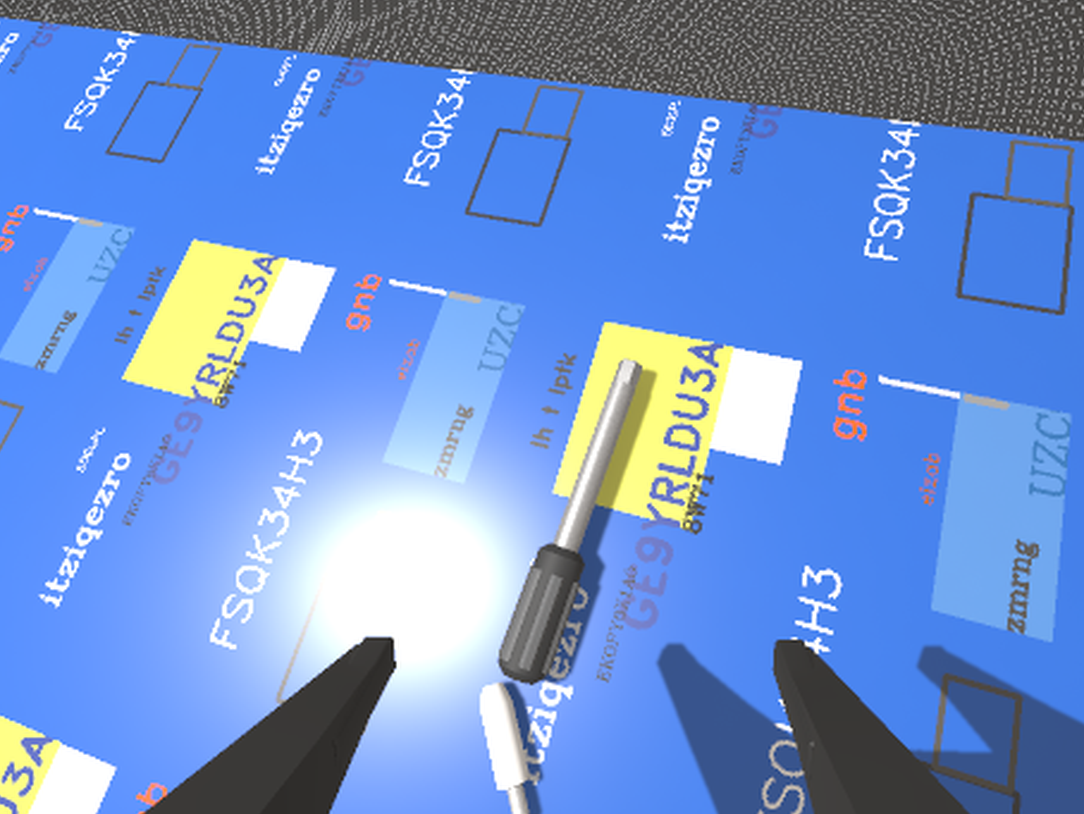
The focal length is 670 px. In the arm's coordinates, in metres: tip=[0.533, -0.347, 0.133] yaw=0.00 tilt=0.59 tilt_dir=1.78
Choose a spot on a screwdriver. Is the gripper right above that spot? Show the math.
Screwdriver: at (559, 557)
Spot straight below the gripper: (639, 637)
Error right in the image ≈ -0.026 m
Error up in the image ≈ 0.027 m
Image right, in the arm's axes = (cos(yaw), sin(yaw)) = (cos(0.00), sin(0.00)) = (1.000, 0.000)
Image up, in the arm's axes = (-sin(yaw), cos(yaw)) = (0.000, 1.000)
Move = error right × image right + error up × image up = -0.026 × (1.000, 0.000) + 0.027 × (0.000, 1.000) = (-0.026, 0.027) m
Goal = tip + move = (0.533, -0.347) + (-0.026, 0.027) = (0.507, -0.320) m
Length of the move = √((-0.026)² + 0.027²) = 0.037 m
Lined up (within 0.02 m)? 0.037 ≥ 0.02, so no
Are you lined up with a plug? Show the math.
Plug: at (504, 748)
Spot straight below the gripper: (639, 637)
Error right in the image ≈ -0.045 m
Error up in the image ≈ -0.035 m
Image right, in the arm's axes = (cos(yaw), sin(yaw)) = (cos(0.00), sin(0.00)) = (1.000, 0.000)
Image up, in the arm's axes = (-sin(yaw), cos(yaw)) = (0.000, 1.000)
Move = error right × image right + error up × image up = -0.045 × (1.000, 0.000) + (-0.035) × (0.000, 1.000) = (-0.045, -0.035) m
Goal = tip + move = (0.533, -0.347) + (-0.045, -0.035) = (0.488, -0.382) m
Length of the move = √((-0.045)² + (-0.035)²) = 0.057 m
Lined up (within 0.02 m)? 0.057 ≥ 0.02, so no
